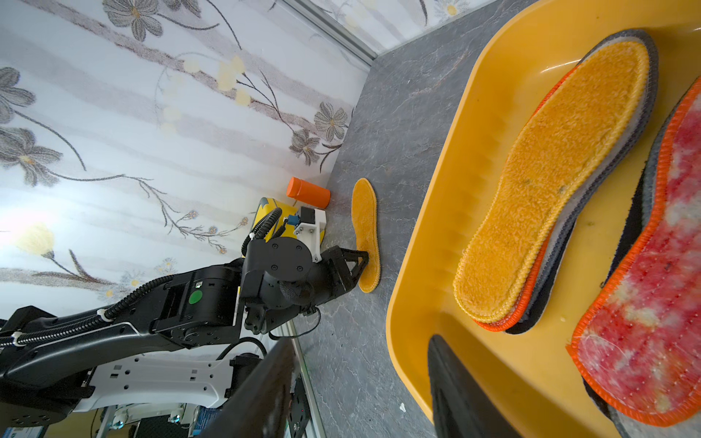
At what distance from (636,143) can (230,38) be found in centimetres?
75.1

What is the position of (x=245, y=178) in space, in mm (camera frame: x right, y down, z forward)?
(-317, -93, 711)

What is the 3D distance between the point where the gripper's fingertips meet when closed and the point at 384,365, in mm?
309

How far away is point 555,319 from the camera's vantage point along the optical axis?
20.6cm

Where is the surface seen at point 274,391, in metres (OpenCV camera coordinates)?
(-0.026, 0.053, 0.078)

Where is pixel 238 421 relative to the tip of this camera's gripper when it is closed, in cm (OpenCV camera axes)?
(-3.0, -0.3, -3.4)

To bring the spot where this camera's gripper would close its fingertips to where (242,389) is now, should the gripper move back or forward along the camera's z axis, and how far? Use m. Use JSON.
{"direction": "back", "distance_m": 0.024}

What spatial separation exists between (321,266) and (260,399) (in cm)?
28.6

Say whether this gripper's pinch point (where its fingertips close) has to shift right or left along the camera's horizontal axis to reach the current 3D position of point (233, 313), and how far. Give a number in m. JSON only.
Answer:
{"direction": "left", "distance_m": 0.143}

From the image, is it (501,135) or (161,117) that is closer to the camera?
(501,135)

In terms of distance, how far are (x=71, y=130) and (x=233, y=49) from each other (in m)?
0.38

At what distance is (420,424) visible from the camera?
0.947 ft

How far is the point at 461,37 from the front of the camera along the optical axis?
1.346ft

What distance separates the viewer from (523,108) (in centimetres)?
27.4

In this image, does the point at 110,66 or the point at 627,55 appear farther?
the point at 110,66

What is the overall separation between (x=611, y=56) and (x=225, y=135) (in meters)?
0.72

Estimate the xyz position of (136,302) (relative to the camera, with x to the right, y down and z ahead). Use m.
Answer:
(-0.256, 0.098, 0.288)

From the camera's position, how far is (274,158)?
0.73 m

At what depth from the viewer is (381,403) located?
1.127 feet

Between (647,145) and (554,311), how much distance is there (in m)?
0.14

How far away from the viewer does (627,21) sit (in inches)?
8.03

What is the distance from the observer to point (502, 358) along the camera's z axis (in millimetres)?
232

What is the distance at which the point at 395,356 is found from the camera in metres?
0.25

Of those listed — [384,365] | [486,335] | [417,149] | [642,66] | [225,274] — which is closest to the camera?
[642,66]

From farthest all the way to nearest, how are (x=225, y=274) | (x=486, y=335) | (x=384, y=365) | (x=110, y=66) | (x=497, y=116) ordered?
(x=110, y=66), (x=384, y=365), (x=225, y=274), (x=497, y=116), (x=486, y=335)

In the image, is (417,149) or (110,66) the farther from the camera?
(110,66)

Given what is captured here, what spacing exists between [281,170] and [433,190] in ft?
1.90
